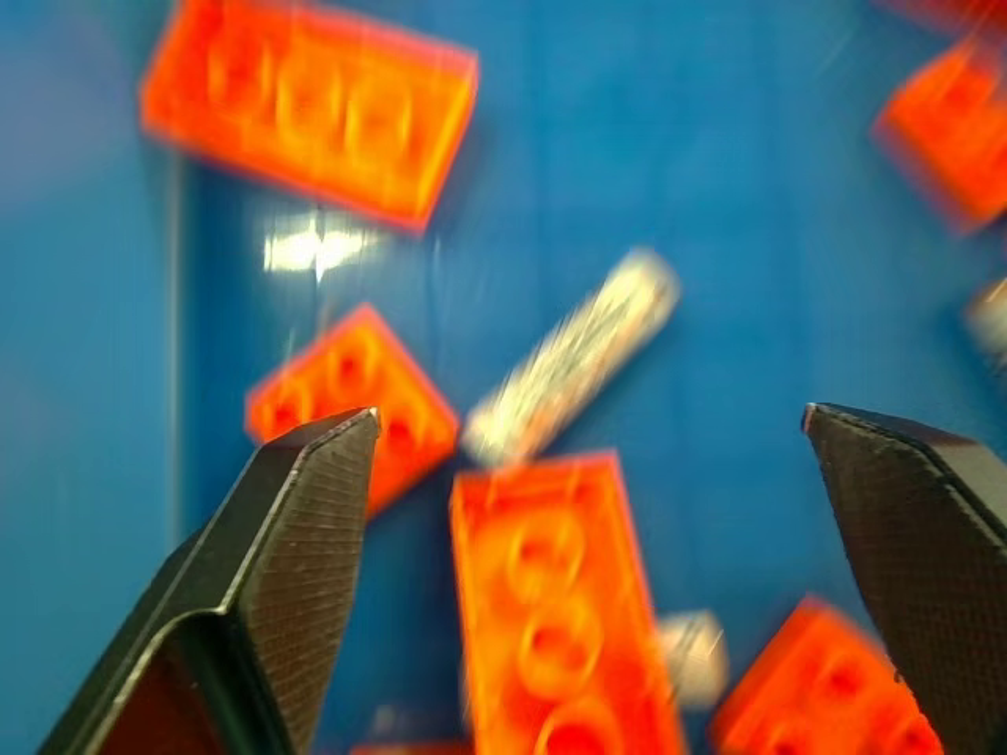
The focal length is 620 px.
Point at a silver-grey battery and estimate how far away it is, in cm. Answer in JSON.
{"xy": [568, 368], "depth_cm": 12.4}
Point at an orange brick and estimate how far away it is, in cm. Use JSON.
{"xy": [568, 677], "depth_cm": 10.1}
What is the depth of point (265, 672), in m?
0.06
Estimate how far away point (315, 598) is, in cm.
7.4
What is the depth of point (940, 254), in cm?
13.6
